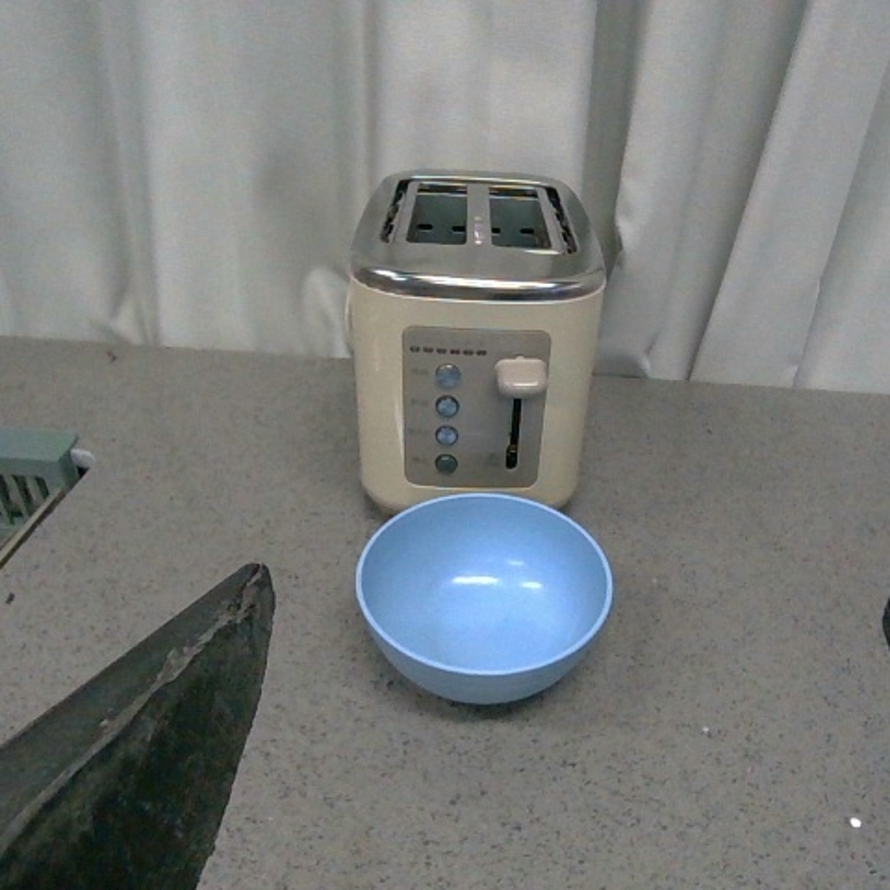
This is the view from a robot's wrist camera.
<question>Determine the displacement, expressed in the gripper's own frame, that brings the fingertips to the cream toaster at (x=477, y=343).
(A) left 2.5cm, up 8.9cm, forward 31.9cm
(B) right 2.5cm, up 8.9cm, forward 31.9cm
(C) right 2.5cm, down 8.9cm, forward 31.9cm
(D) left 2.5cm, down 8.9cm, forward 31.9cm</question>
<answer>D</answer>
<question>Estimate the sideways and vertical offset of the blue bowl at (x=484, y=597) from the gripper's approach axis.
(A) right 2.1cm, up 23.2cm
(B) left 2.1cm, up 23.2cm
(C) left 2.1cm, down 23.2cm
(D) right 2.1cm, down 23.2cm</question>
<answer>C</answer>
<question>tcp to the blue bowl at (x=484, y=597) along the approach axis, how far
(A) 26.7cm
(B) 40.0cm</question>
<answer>A</answer>
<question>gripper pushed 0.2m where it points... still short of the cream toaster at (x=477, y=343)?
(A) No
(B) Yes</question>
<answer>B</answer>
